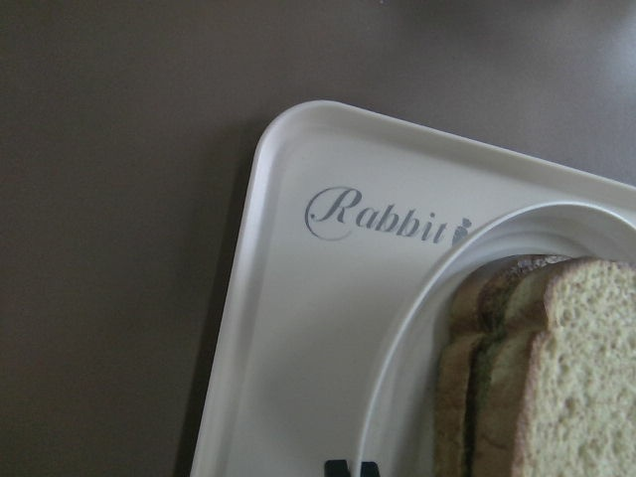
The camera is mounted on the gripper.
[request] What is the depth value of the spot at column 151, row 443? No need to be exact.
[reply] I'd say 21 centimeters.
[request] Compared with the spot at column 580, row 291, is the spot at column 492, row 133 closer to the camera? Write 1 for yes and 0 for no.
[reply] 0
[request] Out of the spot at column 62, row 315 and the spot at column 598, row 430, which is closer in?
[reply] I'd say the spot at column 598, row 430.
[request] Between the spot at column 598, row 430 and the spot at column 580, row 291, how far is it? No need to be exact.
[reply] Around 5 centimeters.
[request] Camera distance of the spot at column 279, row 393? No need to be exact.
[reply] 22 centimeters or so.
[request] Tell me the distance from the camera to the spot at column 144, row 452. No need to be exact.
[reply] 21 centimeters.
[request] Could you work out the distance between the spot at column 151, row 443 and the spot at column 62, row 315? No need to be exact.
[reply] 7 centimeters or so.
